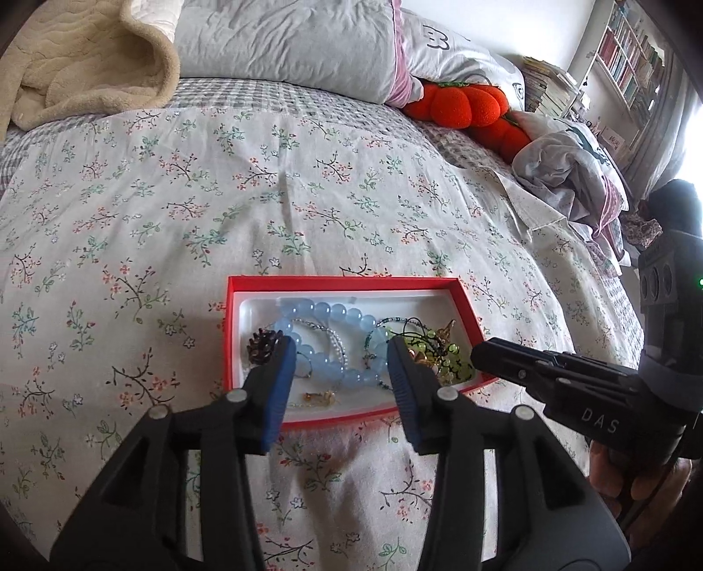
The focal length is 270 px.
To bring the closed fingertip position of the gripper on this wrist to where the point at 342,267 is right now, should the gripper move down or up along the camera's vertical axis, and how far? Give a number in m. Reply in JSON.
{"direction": "up", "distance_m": 0.044}

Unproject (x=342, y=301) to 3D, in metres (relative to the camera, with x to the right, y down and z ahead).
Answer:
(0.002, 0.017, 0.190)

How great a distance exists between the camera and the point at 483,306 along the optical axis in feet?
0.937

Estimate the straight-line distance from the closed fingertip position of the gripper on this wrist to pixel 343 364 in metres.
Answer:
0.036

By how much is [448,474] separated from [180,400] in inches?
6.83

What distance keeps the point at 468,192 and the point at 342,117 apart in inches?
10.80

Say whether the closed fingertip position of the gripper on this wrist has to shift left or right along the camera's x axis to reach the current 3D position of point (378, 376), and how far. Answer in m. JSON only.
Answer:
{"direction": "right", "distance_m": 0.025}

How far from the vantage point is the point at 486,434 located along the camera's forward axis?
0.201 feet

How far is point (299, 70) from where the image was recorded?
0.488 m

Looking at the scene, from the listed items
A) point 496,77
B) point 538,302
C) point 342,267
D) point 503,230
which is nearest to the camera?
point 342,267

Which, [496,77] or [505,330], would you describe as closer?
[505,330]

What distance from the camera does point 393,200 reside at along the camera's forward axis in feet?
1.253

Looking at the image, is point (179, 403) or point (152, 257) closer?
point (179, 403)

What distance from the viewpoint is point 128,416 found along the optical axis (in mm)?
124

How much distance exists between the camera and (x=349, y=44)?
448 millimetres

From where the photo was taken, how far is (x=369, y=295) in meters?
0.194

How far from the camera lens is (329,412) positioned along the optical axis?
0.139 m

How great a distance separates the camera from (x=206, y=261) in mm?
212

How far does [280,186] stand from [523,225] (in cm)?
45.6

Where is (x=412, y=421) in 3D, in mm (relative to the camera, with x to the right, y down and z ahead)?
(23, 45, 74)

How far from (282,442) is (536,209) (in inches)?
23.15

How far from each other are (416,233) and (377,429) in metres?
0.234

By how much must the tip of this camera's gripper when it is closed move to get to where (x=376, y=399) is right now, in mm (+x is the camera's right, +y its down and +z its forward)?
(23, 42, 25)

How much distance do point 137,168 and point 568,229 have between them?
808 millimetres

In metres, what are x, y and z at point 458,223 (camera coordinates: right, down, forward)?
(0.193, -0.088, 0.403)

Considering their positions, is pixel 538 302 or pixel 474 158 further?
pixel 474 158

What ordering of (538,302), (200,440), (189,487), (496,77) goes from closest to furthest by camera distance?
1. (200,440)
2. (189,487)
3. (538,302)
4. (496,77)
